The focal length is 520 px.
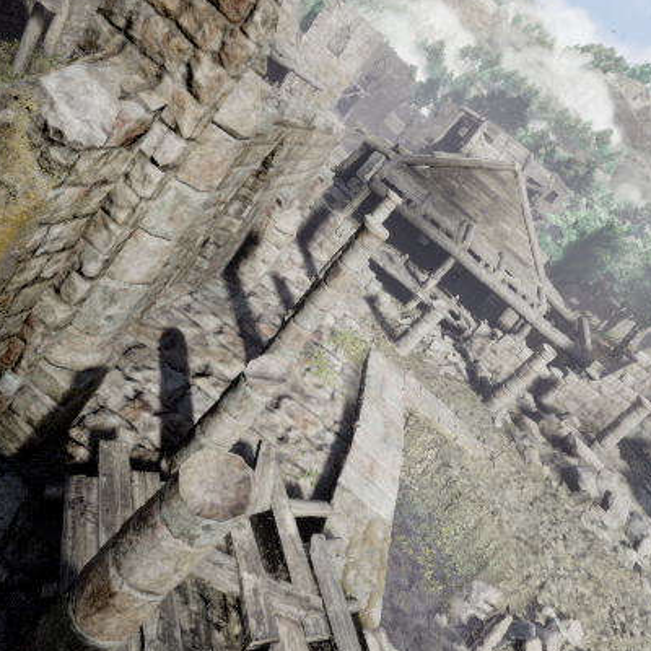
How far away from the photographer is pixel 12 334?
5506 millimetres

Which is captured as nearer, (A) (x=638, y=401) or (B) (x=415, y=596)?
(B) (x=415, y=596)

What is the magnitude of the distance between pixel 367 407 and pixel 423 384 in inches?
190

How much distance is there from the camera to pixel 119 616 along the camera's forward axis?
3.56 meters

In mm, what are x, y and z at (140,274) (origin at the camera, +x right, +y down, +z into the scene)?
(-1979, -580, 5595)

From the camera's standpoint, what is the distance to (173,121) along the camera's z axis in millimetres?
4493

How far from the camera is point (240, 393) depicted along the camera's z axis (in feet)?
22.8

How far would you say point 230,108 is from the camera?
466 centimetres

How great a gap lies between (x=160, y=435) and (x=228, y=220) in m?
4.77

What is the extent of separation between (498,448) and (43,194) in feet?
48.2

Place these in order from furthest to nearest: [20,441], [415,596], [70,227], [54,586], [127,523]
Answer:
[415,596] → [20,441] → [54,586] → [70,227] → [127,523]

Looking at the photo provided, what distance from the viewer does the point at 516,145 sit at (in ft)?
134

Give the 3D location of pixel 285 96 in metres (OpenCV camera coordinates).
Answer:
(-0.80, -4.67, 10.04)

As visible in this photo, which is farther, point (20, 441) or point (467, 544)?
point (467, 544)

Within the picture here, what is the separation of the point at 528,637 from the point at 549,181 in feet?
123

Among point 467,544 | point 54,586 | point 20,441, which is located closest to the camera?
point 54,586

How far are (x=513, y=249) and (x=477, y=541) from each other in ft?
46.3

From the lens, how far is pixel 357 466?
1023 centimetres

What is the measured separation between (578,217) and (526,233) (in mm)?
14365

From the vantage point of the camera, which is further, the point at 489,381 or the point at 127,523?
the point at 489,381

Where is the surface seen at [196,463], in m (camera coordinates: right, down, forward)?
(-0.81, 0.83, 3.44)

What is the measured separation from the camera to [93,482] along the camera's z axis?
21.4 feet

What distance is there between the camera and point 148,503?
11.6 ft
